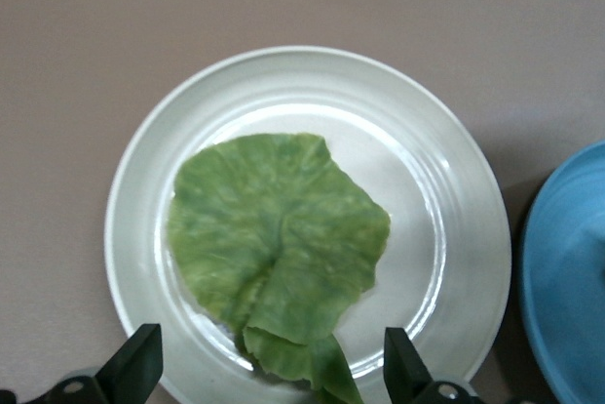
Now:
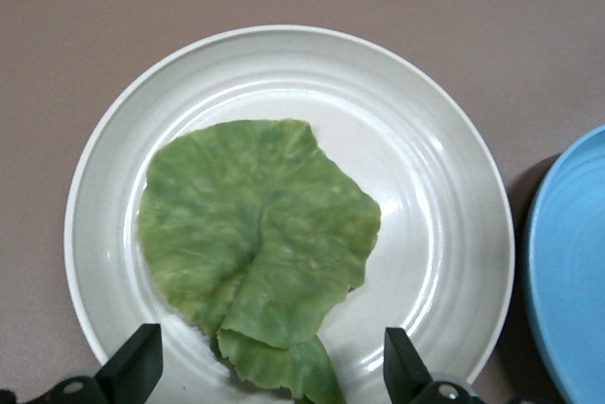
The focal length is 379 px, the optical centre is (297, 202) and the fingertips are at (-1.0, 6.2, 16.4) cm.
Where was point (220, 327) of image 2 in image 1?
[246, 325]
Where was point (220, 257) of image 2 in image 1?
[244, 261]
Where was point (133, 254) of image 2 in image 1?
[163, 257]
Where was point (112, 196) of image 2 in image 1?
[144, 204]
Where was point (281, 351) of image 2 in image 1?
[301, 347]
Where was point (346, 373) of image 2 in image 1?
[358, 367]
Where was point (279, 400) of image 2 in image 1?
[299, 391]
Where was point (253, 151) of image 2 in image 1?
[273, 163]
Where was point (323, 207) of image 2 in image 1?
[338, 216]
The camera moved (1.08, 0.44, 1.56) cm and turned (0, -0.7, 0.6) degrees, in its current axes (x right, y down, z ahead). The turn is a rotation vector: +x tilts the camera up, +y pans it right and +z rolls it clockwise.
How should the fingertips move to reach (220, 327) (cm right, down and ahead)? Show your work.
Match in image 1: (246, 325)
Lens distortion: small
Without the rotation = (246, 325) rotated by (0, 0.7, -0.6) degrees = (252, 325)
Shift in x = 252 - 220 = 32 px
Pixels from centre = 252 - 297 = -45 px
Depth = (focal length * move right - pixels from centre * move ahead) / shift = (379 * 1.08 - (-45) * 1.56) / 32 = (409.32 - (-70.2)) / 32 = 479.52 / 32 = 15.0 cm
Right of the camera = (x - centre x) * depth / focal length = (220 - 297) * 15.0 / 379 = -3.0 cm
Down from the camera = (y - centre y) * depth / focal length = (327 - 202) * 15.0 / 379 = 4.9 cm
Offset = (right, down, depth) - fingertips = (-3.0, 4.9, 15.0) - (-1.0, 6.2, 16.4) = (-2.0, -1.3, -1.4) cm
Would the fingertips close on that exact spot? maybe
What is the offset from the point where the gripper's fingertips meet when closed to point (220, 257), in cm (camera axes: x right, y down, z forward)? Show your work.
Match in image 1: (244, 261)
Lens distortion: small
Without the rotation = (244, 261) rotated by (0, 0.7, -0.6) degrees = (249, 261)
Shift in x = 249 - 220 = 29 px
Pixels from centre = 249 - 297 = -48 px
Depth = (focal length * move right - pixels from centre * move ahead) / shift = (379 * 1.08 - (-48) * 1.56) / 29 = (409.32 - (-74.88)) / 29 = 484.2 / 29 = 16.7 cm
Right of the camera = (x - centre x) * depth / focal length = (220 - 297) * 16.7 / 379 = -3.4 cm
Down from the camera = (y - centre y) * depth / focal length = (257 - 202) * 16.7 / 379 = 2.4 cm
Offset = (right, down, depth) - fingertips = (-3.4, 2.4, 16.7) - (-1.0, 6.2, 16.4) = (-2.4, -3.8, 0.3) cm
Would the fingertips close on that exact spot? no
